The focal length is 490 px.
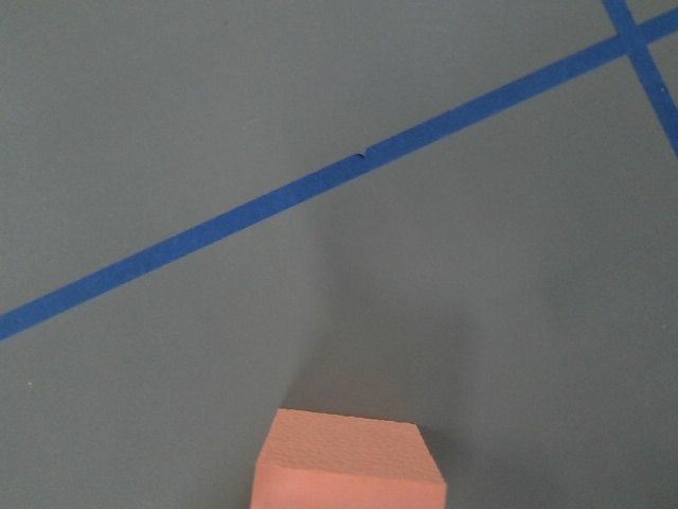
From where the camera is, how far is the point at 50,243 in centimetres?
21.6

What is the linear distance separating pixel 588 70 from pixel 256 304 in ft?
0.598

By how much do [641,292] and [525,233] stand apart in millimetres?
58

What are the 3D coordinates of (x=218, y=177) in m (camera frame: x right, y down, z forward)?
(-0.053, -0.035, 0.218)

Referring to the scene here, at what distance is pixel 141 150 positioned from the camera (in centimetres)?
21.7

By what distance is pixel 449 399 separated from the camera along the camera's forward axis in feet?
0.712

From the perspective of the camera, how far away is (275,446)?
172 mm

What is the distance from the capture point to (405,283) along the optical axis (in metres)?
0.218

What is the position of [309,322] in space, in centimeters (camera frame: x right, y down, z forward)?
(-1.3, 2.9, 21.7)

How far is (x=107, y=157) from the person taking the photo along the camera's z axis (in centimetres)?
21.7

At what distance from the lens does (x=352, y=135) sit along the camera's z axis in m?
0.219

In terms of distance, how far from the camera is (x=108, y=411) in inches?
8.46

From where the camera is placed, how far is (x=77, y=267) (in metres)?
0.216

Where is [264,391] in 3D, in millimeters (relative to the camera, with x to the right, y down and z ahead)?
(-33, 59, 216)

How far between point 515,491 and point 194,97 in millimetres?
225

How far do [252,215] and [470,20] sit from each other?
0.131 meters

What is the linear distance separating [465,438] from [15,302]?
207mm

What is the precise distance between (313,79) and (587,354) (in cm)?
17.3
